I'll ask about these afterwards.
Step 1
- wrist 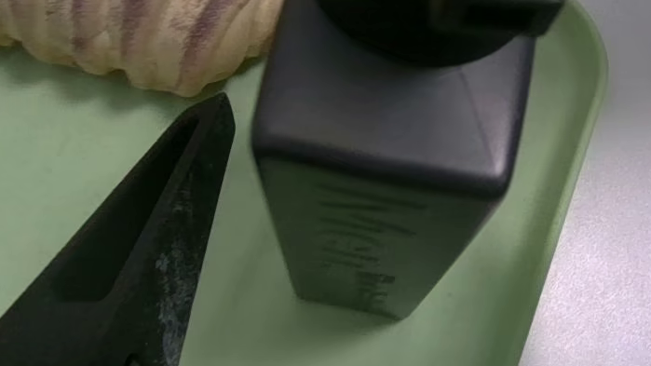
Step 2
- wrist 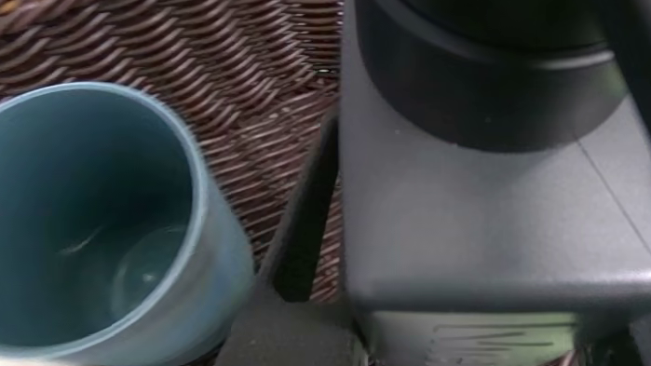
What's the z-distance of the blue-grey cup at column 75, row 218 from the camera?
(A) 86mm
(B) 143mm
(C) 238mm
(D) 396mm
C
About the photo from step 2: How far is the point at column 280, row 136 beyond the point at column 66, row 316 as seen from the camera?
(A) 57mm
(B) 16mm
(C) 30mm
A
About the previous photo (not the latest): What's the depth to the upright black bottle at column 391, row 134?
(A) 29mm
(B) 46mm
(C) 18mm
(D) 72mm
D
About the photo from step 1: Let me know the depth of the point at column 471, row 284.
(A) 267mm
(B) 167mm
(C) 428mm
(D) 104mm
B
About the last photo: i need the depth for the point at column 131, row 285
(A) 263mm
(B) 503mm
A
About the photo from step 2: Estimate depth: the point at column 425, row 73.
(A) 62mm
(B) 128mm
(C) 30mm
A
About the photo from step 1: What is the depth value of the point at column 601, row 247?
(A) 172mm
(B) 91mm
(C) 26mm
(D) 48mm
A
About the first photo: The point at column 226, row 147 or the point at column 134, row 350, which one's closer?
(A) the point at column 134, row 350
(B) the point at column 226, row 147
A
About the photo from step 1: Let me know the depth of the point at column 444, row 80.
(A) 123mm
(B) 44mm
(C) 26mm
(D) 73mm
D
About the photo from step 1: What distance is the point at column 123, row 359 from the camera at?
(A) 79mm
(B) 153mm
A
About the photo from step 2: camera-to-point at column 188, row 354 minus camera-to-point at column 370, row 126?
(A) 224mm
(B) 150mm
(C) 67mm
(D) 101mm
B
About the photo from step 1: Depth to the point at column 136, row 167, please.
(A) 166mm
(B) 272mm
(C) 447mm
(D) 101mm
D
